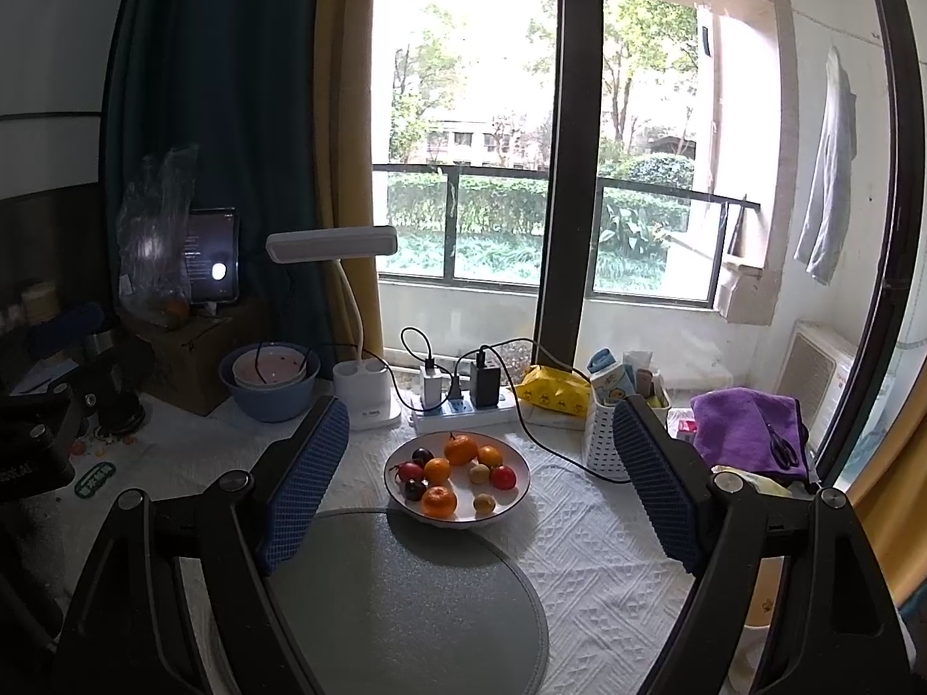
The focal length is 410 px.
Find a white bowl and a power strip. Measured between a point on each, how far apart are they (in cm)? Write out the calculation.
White bowl: pixel (280, 364), depth ≈ 59.4 cm
Power strip: pixel (454, 415), depth ≈ 58.2 cm
Offset in the image plane ≈ 29.5 cm
Depth offset = 59.4 − 58.2 = 1.2 cm
Total distance = √(offset in the image plane² + depth offset²) = √(29.5² + 1.2²) = 29.5 cm
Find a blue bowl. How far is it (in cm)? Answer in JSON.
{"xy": [269, 405], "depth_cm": 50.7}
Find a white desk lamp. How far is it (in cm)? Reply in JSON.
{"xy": [360, 382], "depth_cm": 58.9}
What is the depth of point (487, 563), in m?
0.345
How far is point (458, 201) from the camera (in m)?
0.716
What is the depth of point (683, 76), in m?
1.589
